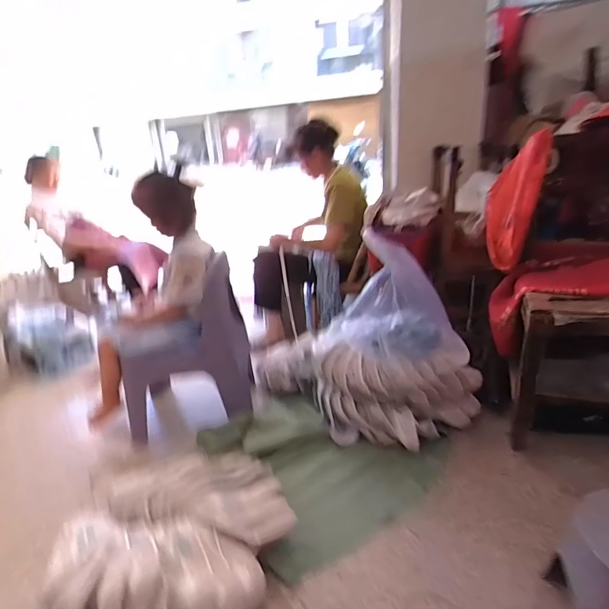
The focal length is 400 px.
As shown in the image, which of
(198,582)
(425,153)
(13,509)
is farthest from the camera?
(425,153)

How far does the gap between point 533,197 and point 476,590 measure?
977mm

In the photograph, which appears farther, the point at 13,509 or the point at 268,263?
the point at 268,263

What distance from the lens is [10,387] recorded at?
1655mm

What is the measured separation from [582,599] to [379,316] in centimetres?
70.0

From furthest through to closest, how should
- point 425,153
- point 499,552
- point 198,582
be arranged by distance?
1. point 425,153
2. point 499,552
3. point 198,582

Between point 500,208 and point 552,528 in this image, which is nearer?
point 552,528

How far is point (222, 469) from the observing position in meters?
1.041

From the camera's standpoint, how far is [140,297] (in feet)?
7.519

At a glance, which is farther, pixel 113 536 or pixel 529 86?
pixel 529 86

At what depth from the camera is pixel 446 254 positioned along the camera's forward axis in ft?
4.788

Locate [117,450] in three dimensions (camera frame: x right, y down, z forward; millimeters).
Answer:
(-598, 467, 1279)

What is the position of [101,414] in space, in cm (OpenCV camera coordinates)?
(-68.1, 36.8, 134.2)

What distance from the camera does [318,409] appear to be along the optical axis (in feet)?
4.301

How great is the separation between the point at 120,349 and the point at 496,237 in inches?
45.80

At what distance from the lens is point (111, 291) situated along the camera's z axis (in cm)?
227.9

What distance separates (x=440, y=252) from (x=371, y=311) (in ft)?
1.706

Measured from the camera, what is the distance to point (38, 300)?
2.332 metres

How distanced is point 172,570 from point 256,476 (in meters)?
0.279

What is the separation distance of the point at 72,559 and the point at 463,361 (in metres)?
1.091

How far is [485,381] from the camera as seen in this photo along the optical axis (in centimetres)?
132.6

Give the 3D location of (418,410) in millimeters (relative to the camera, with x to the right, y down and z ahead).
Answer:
(340, 316, 1192)

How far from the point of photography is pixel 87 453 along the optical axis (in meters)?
1.297
